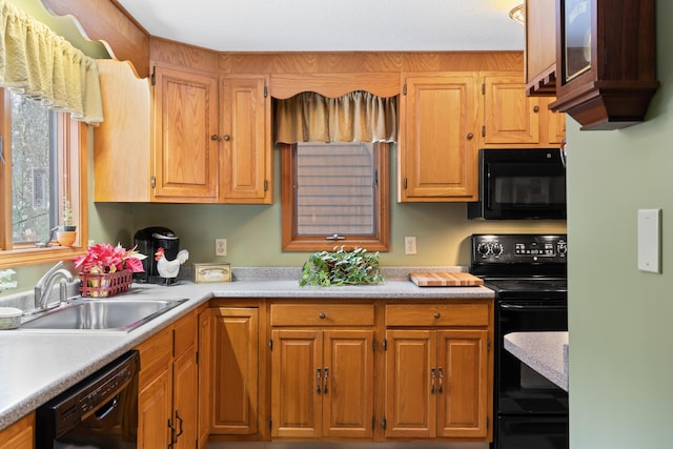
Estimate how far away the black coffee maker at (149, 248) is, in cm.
294.7
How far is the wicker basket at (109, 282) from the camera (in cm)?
239.6
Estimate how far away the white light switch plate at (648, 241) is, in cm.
77.1
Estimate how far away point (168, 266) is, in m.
2.842
